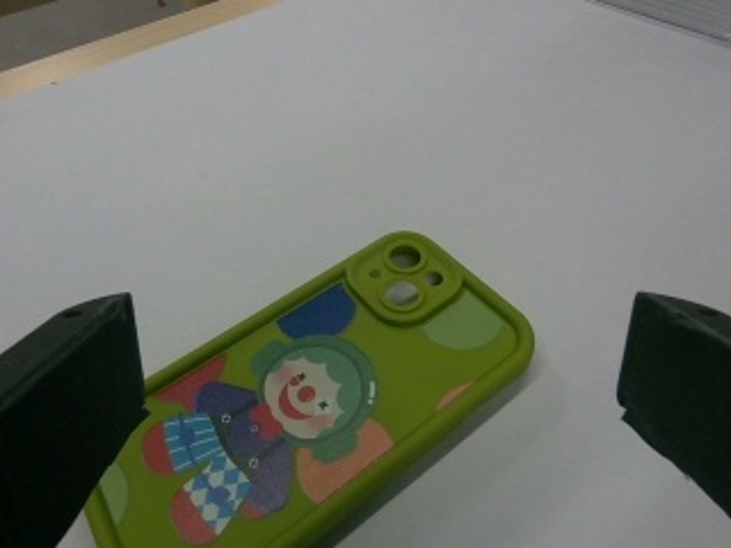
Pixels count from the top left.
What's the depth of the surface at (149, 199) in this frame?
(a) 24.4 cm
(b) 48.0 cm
a
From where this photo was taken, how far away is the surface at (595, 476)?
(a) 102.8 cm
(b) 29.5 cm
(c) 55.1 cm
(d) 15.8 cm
d
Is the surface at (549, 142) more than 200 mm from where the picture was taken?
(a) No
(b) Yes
b
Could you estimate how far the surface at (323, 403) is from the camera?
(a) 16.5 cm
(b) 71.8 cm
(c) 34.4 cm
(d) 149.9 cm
a
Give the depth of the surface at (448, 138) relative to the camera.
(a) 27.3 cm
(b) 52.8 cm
a
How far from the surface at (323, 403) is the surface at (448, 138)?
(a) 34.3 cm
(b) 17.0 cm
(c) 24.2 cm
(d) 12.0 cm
b
